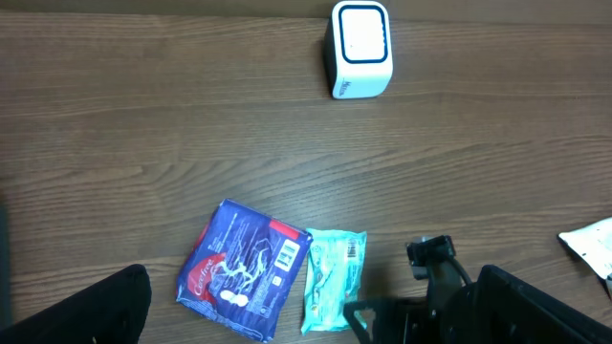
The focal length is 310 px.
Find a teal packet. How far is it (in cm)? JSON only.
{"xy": [337, 253], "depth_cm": 40.1}
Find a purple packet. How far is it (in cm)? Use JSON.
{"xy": [241, 268], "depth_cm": 34.2}
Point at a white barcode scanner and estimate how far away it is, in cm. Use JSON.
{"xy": [358, 57], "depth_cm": 45.0}
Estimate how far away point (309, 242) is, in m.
0.374
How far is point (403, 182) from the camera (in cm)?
47.8
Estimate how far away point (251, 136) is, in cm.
45.6
